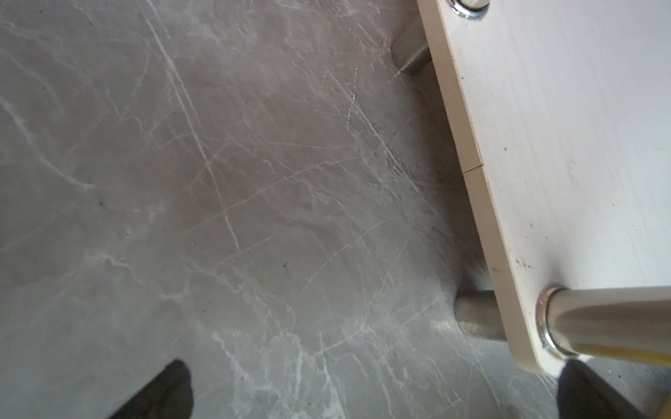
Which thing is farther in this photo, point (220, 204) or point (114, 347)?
point (220, 204)

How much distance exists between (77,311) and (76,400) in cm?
3.1

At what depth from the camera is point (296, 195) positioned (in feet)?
0.681

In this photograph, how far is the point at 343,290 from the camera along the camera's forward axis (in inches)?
8.15

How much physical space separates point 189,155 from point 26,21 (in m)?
0.088

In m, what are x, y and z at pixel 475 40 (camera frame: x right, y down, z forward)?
(0.073, -0.082, 0.182)

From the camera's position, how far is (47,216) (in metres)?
0.173

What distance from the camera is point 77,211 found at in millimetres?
177

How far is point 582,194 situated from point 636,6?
17.0 centimetres

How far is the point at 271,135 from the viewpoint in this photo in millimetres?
209

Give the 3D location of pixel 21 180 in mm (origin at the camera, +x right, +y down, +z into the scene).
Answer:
(-127, -13, 173)

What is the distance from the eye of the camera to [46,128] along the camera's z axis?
0.178 meters

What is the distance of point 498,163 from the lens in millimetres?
172

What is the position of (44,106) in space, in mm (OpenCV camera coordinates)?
(-126, -43, 179)

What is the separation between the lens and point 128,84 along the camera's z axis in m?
0.191

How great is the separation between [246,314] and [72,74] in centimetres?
13.1

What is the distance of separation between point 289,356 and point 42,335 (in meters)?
0.097

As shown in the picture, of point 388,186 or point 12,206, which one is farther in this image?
point 388,186

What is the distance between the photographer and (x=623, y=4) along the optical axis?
237 mm

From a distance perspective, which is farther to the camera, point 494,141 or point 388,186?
point 388,186

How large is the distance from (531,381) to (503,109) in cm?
16.1
